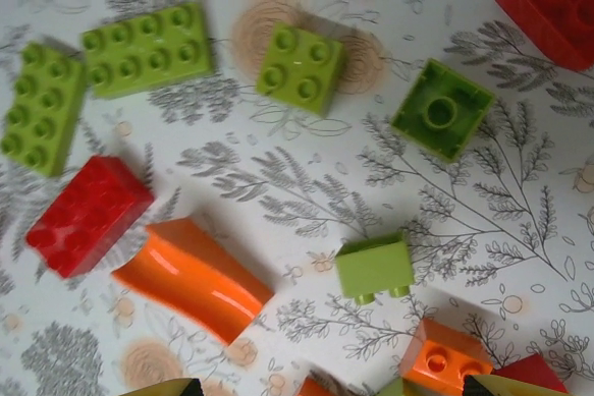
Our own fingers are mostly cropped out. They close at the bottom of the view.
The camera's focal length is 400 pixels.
Move the end effector until it points at the green lego at (442, 111) — how far in each direction, sideways and vertical? Answer in a sentence. -> Jog 4.8 cm right and 5.2 cm up.
side-to-side offset of the long orange plastic brick at (442, 355) from fingertips
Tell me briefly. -> 4.8 cm right, roughly.
How far is the green brick at (155, 50) laterally from where the fingertips are? Tell me briefly. -> For the green brick at (155, 50): 8.4 cm left.
How deep is the long orange plastic brick at (442, 355) relative to the fingertips, in the gripper's pointing direction? Tell me briefly. -> Something like 6.4 cm.
How deep is the green lego at (442, 111) relative to the fingertips, in the gripper's pointing direction? Tell me briefly. -> Approximately 10.5 cm.
The green brick at (155, 50): still ahead of the fingertips after they advance 6 cm in the direction they face? Reply YES or NO. -> YES
